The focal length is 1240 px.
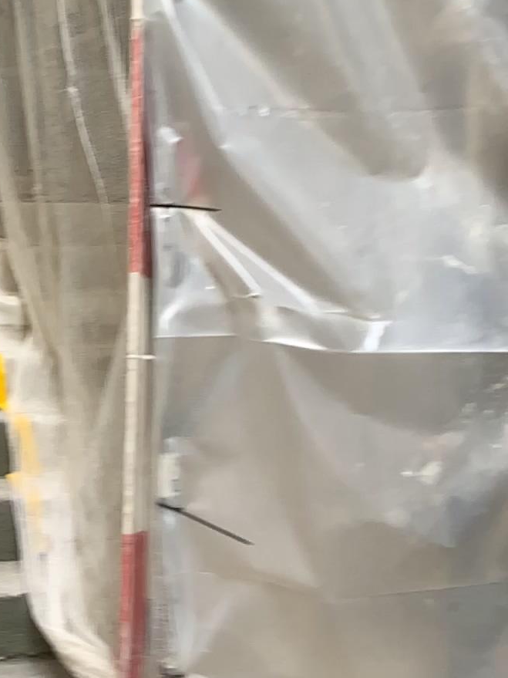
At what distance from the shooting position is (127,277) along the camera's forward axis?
2.55 metres

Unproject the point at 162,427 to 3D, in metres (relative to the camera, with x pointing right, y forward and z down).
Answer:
(-0.18, 2.47, 0.18)

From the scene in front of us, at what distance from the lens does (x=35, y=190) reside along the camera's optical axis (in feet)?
11.6

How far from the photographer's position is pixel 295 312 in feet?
7.94

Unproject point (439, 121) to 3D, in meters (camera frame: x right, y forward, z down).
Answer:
(0.37, 2.51, -0.44)

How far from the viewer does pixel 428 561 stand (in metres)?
2.42

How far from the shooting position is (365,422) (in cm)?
242

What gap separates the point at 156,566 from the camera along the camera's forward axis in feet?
8.01

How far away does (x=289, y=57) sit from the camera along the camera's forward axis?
2.47 metres

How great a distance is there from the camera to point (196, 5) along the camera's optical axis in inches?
96.0

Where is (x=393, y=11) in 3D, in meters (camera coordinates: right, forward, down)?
(0.28, 2.49, -0.66)

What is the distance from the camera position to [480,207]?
2505 millimetres
